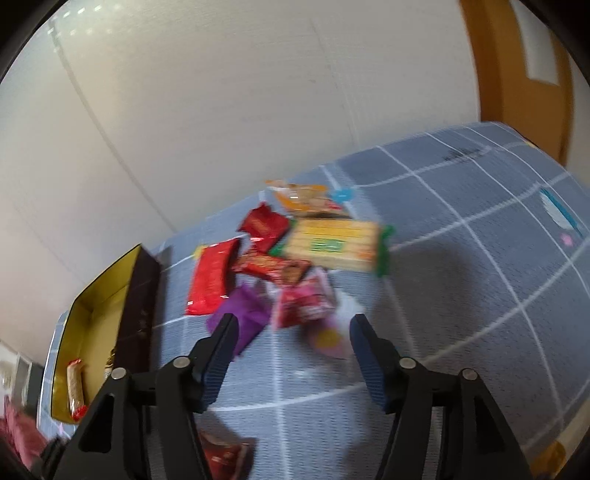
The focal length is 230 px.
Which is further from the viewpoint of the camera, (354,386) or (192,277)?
(192,277)

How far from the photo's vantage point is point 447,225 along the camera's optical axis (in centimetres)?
18.8

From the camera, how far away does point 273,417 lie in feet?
0.453

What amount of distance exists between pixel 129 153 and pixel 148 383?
401mm

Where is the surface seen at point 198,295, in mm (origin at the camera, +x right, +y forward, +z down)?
(-103, 231, 41)

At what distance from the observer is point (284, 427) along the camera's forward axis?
0.131 m

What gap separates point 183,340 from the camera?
0.212 meters

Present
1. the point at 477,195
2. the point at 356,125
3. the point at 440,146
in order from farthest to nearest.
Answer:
the point at 356,125 > the point at 440,146 > the point at 477,195

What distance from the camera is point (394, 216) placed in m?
0.220

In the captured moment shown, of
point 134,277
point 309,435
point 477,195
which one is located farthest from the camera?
point 134,277

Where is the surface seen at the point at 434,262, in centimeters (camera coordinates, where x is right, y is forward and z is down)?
(12.4, 17.1, 0.4)

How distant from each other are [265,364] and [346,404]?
73 millimetres

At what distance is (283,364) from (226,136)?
338mm

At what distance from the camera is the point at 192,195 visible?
380mm

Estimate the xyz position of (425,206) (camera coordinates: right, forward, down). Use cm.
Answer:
(14.5, 21.3, -5.6)

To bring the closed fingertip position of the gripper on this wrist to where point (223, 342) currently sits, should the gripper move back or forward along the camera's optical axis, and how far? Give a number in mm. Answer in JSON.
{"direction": "back", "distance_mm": 44}

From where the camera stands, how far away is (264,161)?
365 mm

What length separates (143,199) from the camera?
0.358 metres

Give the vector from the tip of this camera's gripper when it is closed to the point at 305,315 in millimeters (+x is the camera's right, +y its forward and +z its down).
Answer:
(8, 38, 7)

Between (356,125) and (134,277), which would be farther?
(356,125)

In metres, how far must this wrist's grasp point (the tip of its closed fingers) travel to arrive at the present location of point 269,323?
0.064

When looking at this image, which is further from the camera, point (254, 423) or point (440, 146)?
point (440, 146)

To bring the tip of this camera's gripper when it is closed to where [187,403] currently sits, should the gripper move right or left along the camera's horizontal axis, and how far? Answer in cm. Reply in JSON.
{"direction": "left", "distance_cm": 3.4}

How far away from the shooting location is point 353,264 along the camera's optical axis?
0.189m

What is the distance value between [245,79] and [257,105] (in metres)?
0.050

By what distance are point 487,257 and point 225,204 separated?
0.413 metres

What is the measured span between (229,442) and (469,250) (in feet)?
0.868
